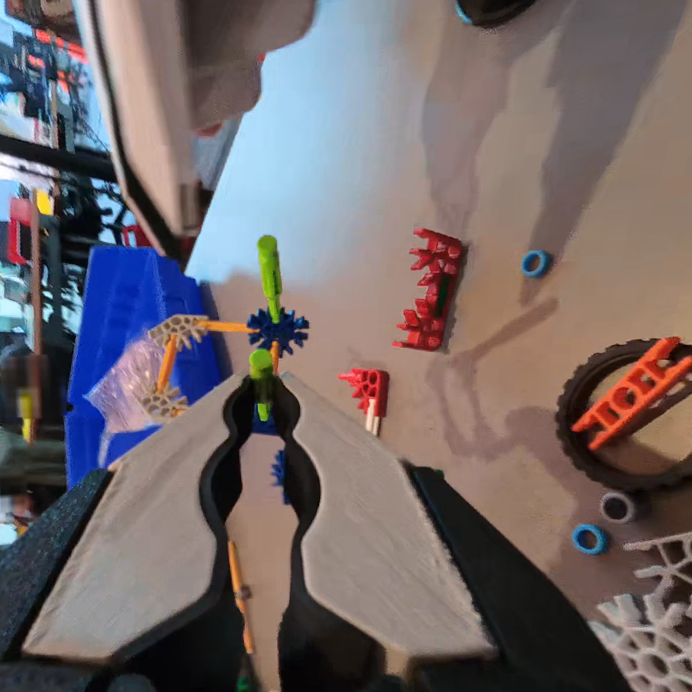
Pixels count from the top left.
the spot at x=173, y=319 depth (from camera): 0.177 m.
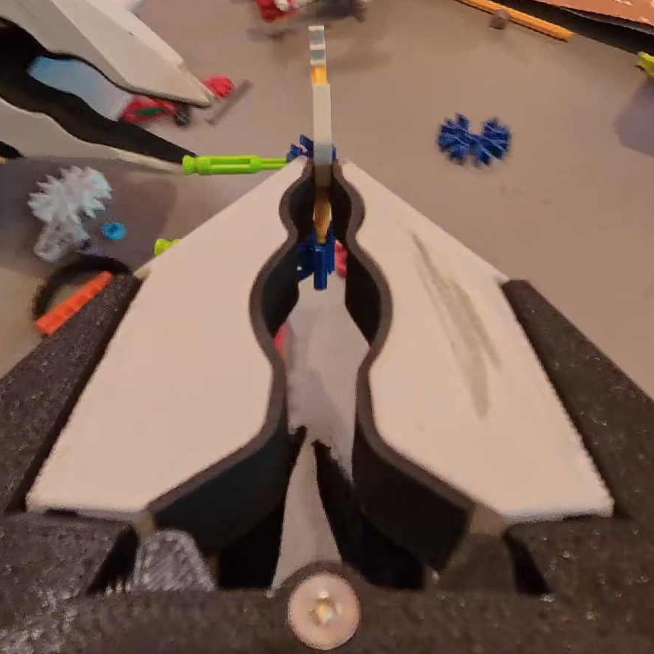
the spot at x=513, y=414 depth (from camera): 0.077 m.
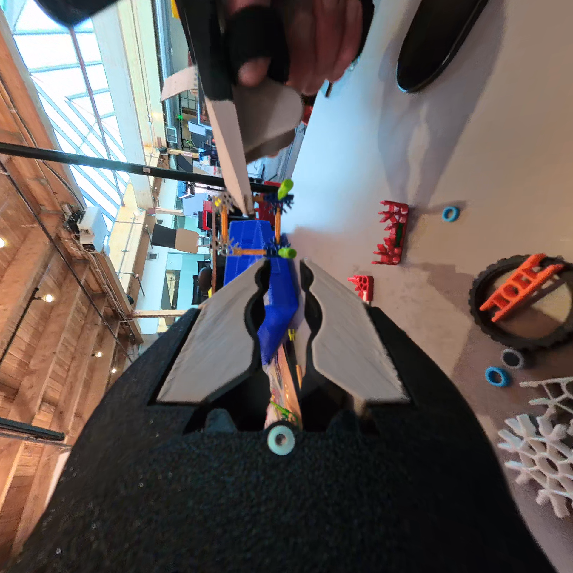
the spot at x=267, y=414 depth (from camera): 0.537 m.
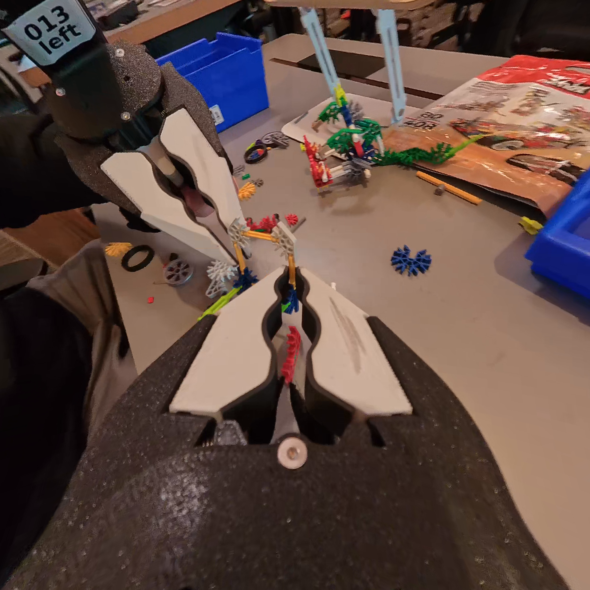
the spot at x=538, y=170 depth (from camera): 0.266 m.
